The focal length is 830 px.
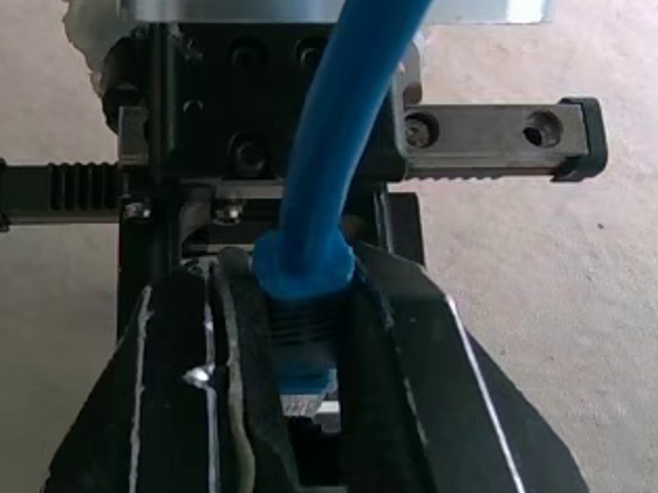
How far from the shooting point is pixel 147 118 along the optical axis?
126mm

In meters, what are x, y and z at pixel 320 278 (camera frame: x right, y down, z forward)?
(-0.001, 0.003, 0.083)

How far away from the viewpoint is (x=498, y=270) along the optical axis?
18.1 centimetres

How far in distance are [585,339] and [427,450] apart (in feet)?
0.390

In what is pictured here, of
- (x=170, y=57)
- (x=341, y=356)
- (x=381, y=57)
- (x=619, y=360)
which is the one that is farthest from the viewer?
(x=619, y=360)

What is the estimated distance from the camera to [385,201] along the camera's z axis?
4.74 inches

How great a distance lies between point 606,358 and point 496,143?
0.195ft

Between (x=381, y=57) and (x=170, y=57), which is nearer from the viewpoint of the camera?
(x=381, y=57)

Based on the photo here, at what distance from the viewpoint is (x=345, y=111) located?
0.223 ft

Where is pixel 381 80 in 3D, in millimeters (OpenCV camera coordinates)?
(4, -13, 66)

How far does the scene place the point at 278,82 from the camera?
0.374 feet

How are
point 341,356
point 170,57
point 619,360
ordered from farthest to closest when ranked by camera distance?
1. point 619,360
2. point 170,57
3. point 341,356

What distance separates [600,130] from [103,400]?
4.00 inches

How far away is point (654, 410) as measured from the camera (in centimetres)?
16.9

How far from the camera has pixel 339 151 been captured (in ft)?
0.234

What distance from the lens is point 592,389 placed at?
16.9cm

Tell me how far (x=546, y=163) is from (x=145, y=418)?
0.093m

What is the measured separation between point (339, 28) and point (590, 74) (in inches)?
7.09

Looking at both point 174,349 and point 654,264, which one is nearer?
point 174,349

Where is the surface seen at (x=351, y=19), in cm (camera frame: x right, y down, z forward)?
(0.2, -1.7, 6.3)

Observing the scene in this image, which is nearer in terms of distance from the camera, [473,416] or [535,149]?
[473,416]

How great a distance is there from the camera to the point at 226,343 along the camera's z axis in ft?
0.243

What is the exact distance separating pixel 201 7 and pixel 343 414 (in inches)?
1.69
